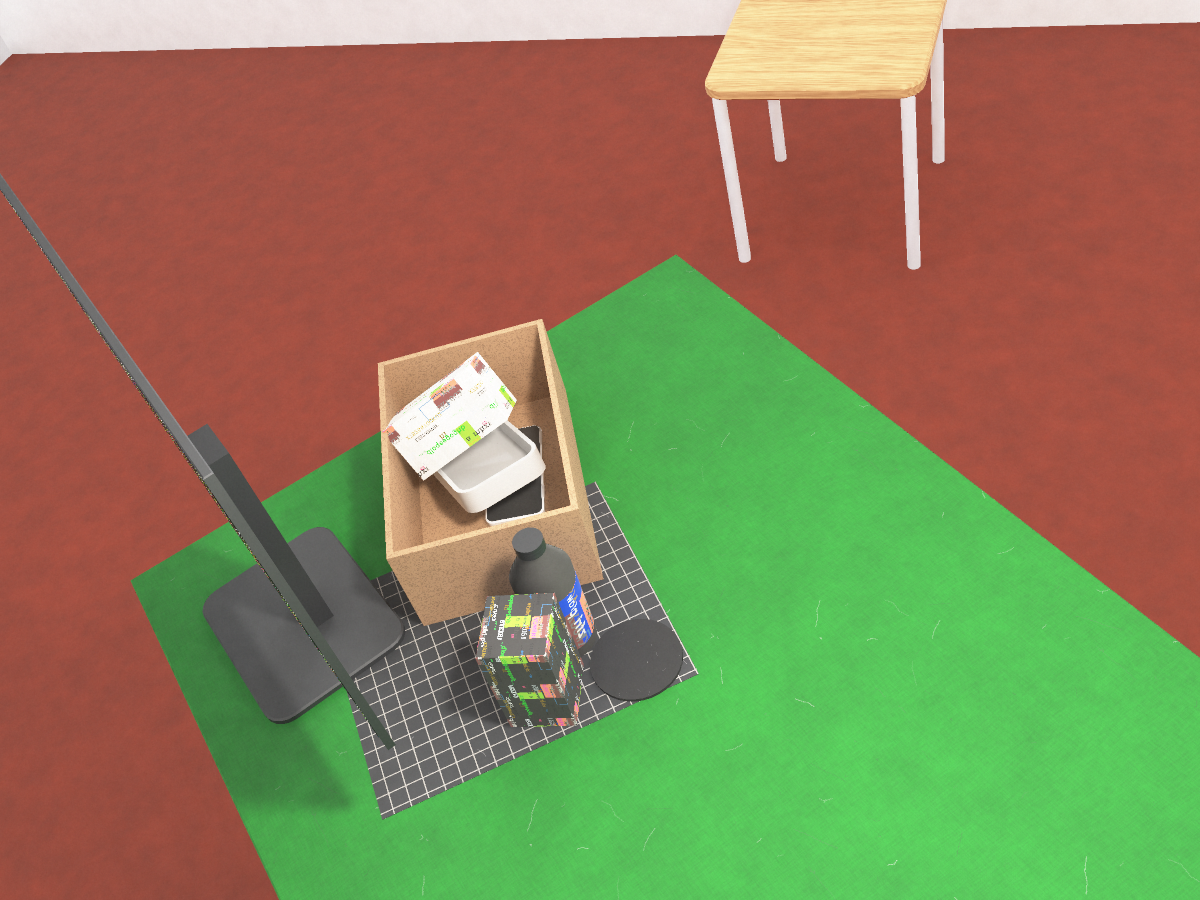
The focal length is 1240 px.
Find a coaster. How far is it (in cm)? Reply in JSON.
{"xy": [636, 660], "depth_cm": 124.6}
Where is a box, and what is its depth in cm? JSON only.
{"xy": [450, 416], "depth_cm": 136.3}
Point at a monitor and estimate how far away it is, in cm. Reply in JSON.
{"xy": [249, 596], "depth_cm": 140.6}
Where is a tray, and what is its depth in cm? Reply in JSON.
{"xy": [492, 468], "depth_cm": 141.7}
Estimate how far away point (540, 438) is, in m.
1.475
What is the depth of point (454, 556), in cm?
126.5
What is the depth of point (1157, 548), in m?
2.118
